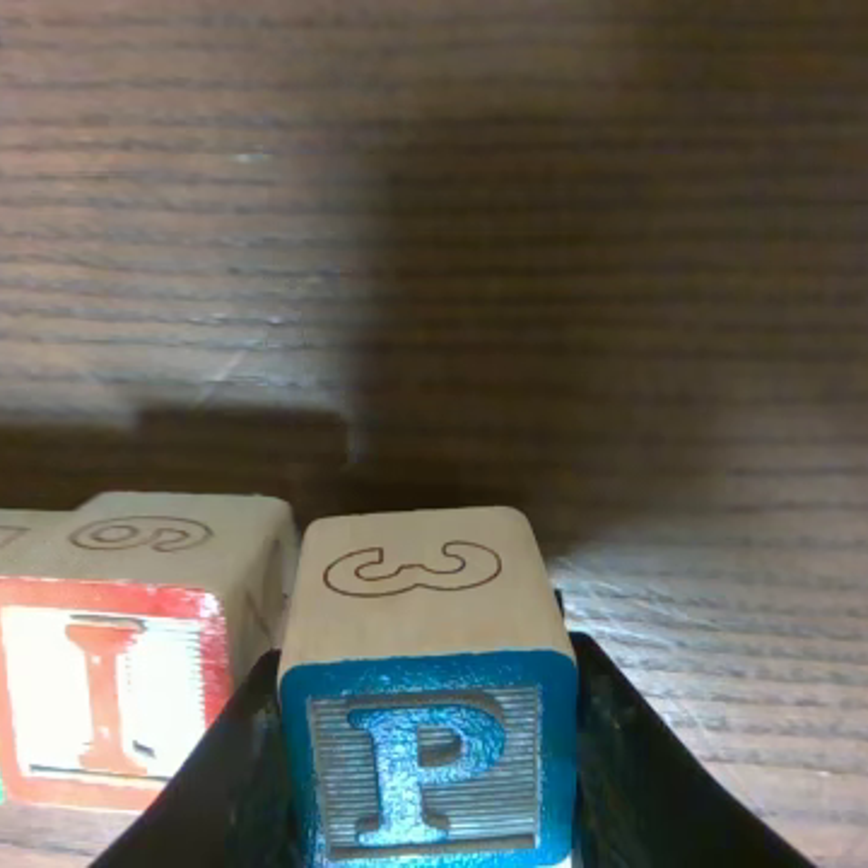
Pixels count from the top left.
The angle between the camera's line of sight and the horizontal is 75°.
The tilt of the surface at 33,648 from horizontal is 1°.
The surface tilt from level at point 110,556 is 89°.
